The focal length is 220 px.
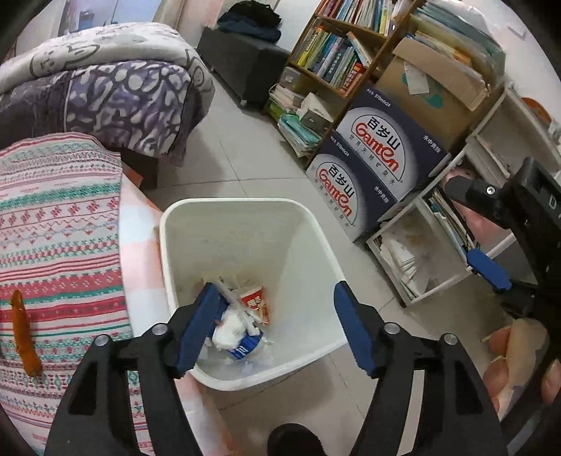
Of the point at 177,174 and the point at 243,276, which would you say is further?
the point at 177,174

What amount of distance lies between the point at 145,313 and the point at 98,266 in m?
0.070

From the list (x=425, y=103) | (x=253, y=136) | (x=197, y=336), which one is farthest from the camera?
(x=253, y=136)

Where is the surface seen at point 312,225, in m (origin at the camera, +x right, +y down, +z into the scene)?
(0.055, -0.011, 0.327)

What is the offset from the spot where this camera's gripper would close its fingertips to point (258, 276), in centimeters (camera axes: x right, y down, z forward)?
(-3.7, 5.8, 31.9)

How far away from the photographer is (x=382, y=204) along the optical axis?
636 mm

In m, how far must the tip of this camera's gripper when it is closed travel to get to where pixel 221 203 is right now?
0.179

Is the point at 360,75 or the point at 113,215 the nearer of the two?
the point at 113,215

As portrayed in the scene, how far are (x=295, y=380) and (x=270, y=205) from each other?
0.398 metres

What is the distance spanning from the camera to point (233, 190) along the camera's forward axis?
2.213 ft

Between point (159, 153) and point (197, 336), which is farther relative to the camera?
point (159, 153)

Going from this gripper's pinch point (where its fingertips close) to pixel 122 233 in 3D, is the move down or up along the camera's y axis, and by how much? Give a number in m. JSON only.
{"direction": "up", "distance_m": 0.034}

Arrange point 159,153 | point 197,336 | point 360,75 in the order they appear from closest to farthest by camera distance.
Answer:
point 197,336 < point 159,153 < point 360,75

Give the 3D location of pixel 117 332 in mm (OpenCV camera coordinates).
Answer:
(-141, 90, 138)

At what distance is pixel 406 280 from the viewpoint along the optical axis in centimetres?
65.1

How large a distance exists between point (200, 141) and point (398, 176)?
72.3 cm

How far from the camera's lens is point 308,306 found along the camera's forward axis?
0.344 metres

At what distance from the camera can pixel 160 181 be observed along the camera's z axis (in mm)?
572

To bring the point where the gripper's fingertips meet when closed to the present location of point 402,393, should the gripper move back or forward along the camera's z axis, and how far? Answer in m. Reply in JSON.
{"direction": "back", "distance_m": 0.090}

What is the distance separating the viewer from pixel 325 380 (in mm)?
435

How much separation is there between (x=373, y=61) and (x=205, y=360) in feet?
3.220

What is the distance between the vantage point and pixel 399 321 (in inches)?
25.11

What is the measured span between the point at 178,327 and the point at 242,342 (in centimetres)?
34.2

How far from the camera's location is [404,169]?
55.7 centimetres

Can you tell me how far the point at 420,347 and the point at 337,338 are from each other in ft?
0.688

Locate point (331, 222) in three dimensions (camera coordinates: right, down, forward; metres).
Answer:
(0.202, -0.035, 0.778)

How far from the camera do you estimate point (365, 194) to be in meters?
0.679
